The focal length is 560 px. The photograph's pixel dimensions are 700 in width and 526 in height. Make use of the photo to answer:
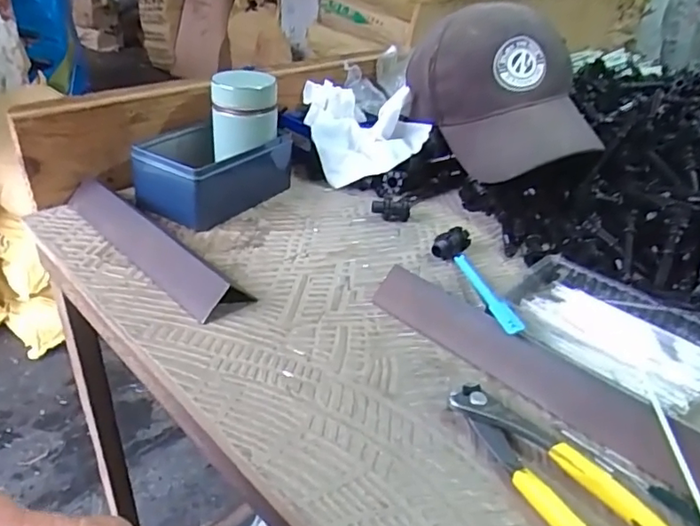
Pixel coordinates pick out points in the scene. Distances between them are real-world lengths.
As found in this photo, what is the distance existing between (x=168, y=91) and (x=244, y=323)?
0.299 m

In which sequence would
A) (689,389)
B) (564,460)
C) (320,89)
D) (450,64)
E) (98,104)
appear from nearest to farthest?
(564,460), (689,389), (98,104), (450,64), (320,89)

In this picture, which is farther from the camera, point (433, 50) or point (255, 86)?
point (433, 50)

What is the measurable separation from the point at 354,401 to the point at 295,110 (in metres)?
0.459

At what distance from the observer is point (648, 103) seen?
623 mm

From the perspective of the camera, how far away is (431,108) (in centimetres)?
64.2

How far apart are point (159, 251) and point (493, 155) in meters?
0.342

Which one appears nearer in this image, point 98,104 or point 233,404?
point 233,404

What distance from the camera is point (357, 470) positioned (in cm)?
31.1

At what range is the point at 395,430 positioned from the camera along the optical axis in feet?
1.115

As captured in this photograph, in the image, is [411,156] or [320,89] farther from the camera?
[320,89]

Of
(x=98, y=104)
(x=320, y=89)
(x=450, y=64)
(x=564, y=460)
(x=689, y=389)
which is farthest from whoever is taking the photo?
(x=320, y=89)

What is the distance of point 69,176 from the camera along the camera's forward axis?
0.551 metres

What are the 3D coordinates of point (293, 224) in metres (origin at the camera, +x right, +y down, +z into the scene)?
(-0.056, -0.038, 0.552)

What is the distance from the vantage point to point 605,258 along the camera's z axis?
501 millimetres

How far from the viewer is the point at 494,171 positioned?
0.570 meters

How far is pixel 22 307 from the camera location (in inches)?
63.38

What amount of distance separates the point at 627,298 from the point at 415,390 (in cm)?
20.4

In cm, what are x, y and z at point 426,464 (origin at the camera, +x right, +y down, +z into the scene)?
(4.2, 11.3, 32.1)

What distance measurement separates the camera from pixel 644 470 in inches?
13.13

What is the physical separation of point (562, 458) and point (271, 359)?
18.6 centimetres

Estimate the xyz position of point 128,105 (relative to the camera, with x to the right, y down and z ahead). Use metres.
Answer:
(-0.222, -0.158, 0.552)

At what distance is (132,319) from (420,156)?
1.222 ft
